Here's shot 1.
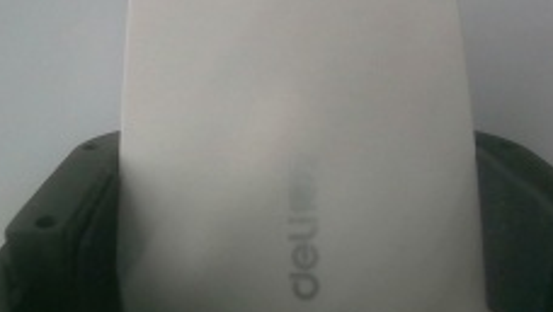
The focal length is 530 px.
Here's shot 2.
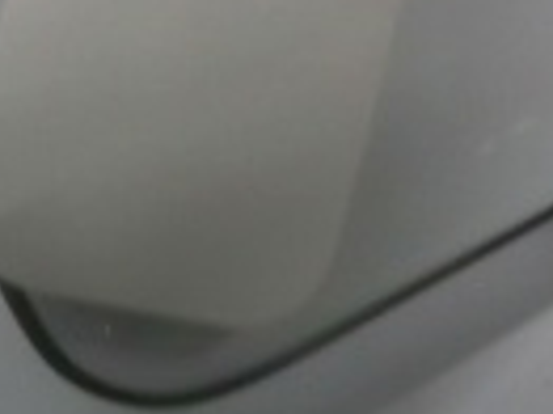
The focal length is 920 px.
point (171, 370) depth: 0.17m
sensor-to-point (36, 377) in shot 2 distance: 0.21m
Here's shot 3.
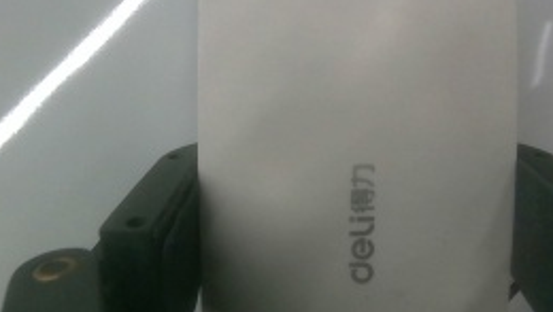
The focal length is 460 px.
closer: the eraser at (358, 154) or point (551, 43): the eraser at (358, 154)
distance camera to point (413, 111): 0.09m
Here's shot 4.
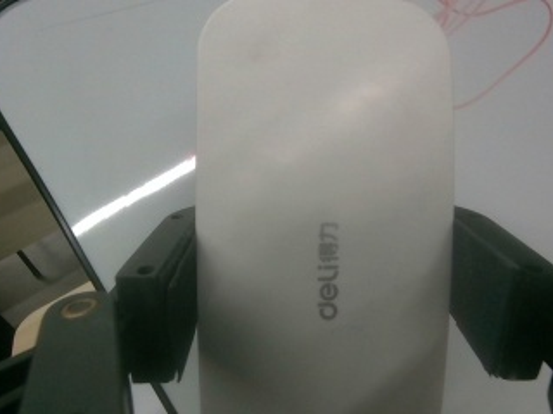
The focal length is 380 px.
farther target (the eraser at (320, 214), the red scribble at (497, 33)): the red scribble
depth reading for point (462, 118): 0.19m
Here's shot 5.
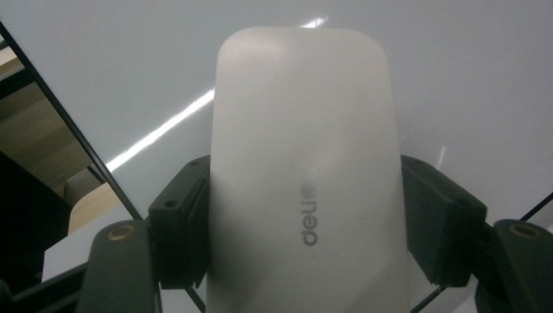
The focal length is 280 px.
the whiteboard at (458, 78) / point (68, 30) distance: 0.20m
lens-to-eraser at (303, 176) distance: 0.09m
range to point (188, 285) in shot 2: 0.16m
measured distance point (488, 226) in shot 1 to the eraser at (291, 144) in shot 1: 0.04m
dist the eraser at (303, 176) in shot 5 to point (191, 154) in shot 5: 0.07m
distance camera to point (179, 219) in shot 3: 0.08m
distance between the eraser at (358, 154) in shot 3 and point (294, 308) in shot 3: 0.03m
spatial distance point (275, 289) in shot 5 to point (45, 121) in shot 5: 1.50m
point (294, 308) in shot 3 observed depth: 0.09m
